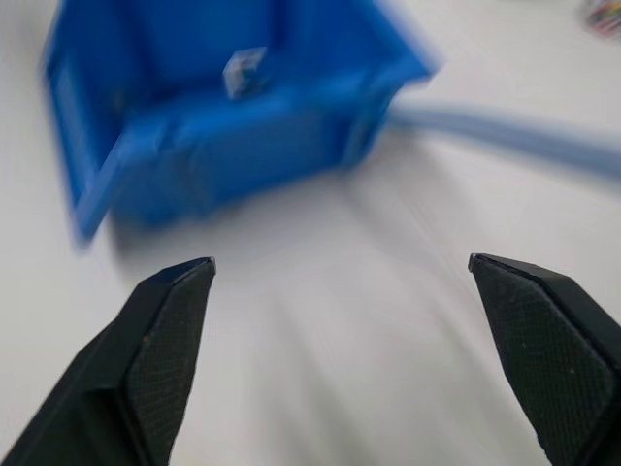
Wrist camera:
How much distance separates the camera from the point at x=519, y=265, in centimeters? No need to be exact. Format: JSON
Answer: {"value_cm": 9}
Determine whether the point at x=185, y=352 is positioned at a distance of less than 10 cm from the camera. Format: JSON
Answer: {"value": true}
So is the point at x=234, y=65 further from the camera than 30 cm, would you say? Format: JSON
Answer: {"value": false}
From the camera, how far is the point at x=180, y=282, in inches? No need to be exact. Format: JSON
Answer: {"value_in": 3}
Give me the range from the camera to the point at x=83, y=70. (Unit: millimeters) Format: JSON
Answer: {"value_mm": 212}
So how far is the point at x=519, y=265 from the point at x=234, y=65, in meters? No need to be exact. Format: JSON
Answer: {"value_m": 0.22}
